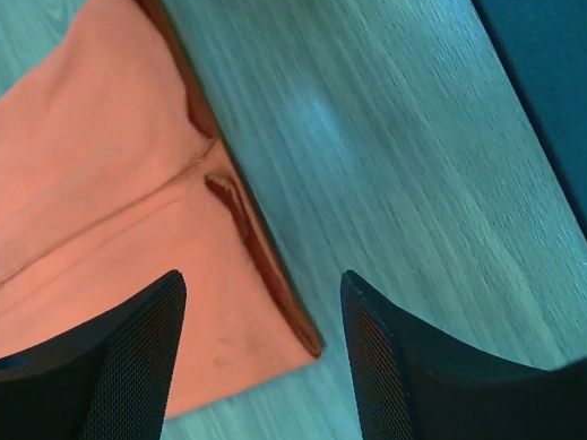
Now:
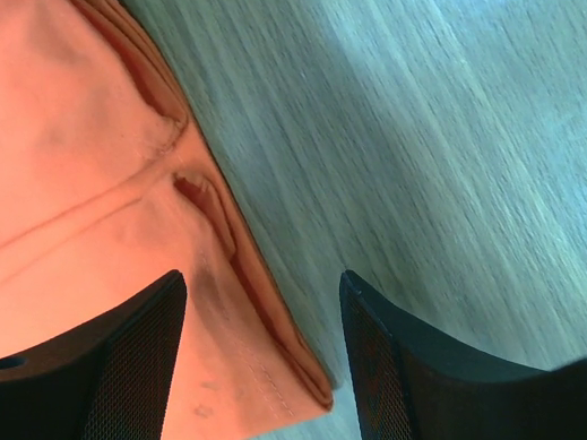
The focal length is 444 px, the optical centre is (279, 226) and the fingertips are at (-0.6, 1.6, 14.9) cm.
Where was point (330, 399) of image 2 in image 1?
[319, 351]
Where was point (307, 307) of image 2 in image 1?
[302, 279]
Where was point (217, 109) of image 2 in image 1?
[239, 131]
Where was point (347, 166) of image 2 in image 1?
[333, 174]
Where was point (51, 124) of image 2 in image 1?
[116, 140]
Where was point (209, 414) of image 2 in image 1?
[225, 364]
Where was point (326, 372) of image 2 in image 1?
[316, 331]
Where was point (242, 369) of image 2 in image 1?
[252, 326]
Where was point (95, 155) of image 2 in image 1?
[147, 163]
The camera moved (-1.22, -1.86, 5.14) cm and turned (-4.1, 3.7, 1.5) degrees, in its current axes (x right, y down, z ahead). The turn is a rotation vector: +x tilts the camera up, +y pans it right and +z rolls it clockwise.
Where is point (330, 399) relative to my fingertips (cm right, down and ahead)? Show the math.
Match in image 1: (319, 351)
Lens distortion: small
Corrected for the turn = (319, 351) rotated by (4.1, -3.7, -1.5) degrees = (293, 316)
Shift in y = 316 − 399 = -83 px
Pixels from centre = 316 − 226 = 90 px
Depth = (focal length × move down − pixels from centre × move ahead) / shift = (444 × (-1.86) − 90 × 5.14) / (-83) = (-825.84 − 462.6) / (-83) = -1288.44 / (-83) = 15.5 cm
Right of the camera = (x − centre x) × depth / focal length = (330 − 279) × 15.5 / 444 = 1.8 cm
Down from the camera = (y − centre y) × depth / focal length = (399 − 226) × 15.5 / 444 = 6.0 cm
Offset = (right, down, depth) − fingertips = (1.8, 6.0, 15.5) − (-0.6, 1.6, 14.9) = (2.4, 4.4, 0.6) cm
Between the fingers? no
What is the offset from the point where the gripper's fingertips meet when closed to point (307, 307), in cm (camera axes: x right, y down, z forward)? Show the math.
Match in image 1: (302, 279)
Lens distortion: small
Corrected for the turn = (302, 279) rotated by (4.1, -3.7, -1.5) degrees = (274, 247)
Shift in y = 247 − 307 = -60 px
Pixels from centre = 247 − 226 = 21 px
Depth = (focal length × move down − pixels from centre × move ahead) / shift = (444 × (-1.86) − 21 × 5.14) / (-60) = (-825.84 − 107.94) / (-60) = -933.78 / (-60) = 15.6 cm
Right of the camera = (x − centre x) × depth / focal length = (307 − 279) × 15.6 / 444 = 1.0 cm
Down from the camera = (y − centre y) × depth / focal length = (307 − 226) × 15.6 / 444 = 2.8 cm
Offset = (right, down, depth) − fingertips = (1.0, 2.8, 15.6) − (-0.6, 1.6, 14.9) = (1.6, 1.2, 0.7) cm
Between the fingers? maybe
